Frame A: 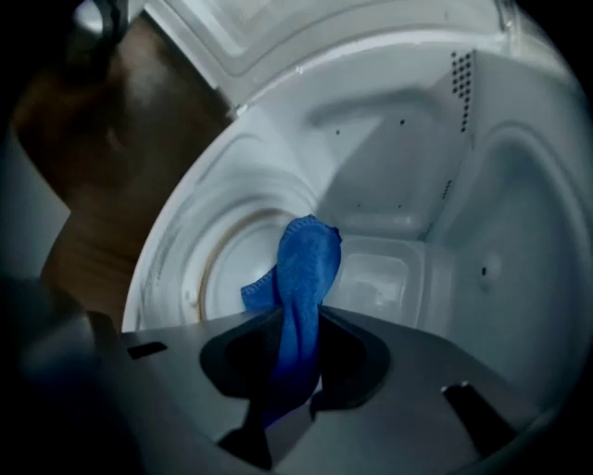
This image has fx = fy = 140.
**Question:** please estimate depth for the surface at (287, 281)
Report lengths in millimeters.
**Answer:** 106

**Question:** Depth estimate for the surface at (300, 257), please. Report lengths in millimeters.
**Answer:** 109

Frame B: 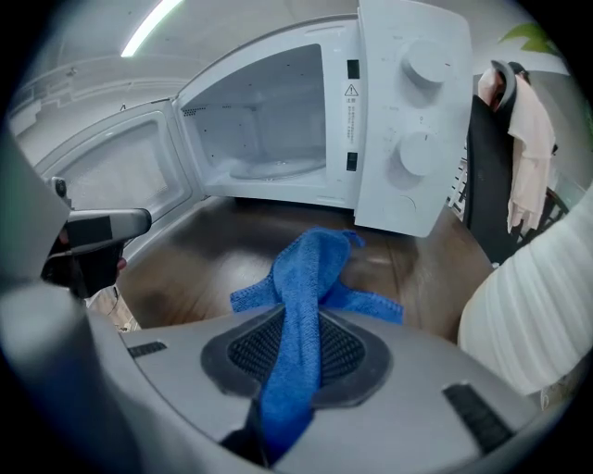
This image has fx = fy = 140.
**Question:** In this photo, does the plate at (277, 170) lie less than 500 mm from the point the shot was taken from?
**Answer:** yes

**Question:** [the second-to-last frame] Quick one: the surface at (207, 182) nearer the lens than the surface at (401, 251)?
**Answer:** yes

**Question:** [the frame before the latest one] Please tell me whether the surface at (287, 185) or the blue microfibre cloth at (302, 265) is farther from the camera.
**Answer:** surface at (287, 185)

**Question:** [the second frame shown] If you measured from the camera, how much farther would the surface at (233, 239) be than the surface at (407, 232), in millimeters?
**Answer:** 50

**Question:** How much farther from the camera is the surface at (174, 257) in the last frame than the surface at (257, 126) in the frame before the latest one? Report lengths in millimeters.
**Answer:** 68

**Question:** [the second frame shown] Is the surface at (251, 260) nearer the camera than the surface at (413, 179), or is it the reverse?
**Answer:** surface at (413, 179)

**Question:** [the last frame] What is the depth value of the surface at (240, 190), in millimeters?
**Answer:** 250

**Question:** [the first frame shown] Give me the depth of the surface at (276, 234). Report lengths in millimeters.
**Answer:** 148

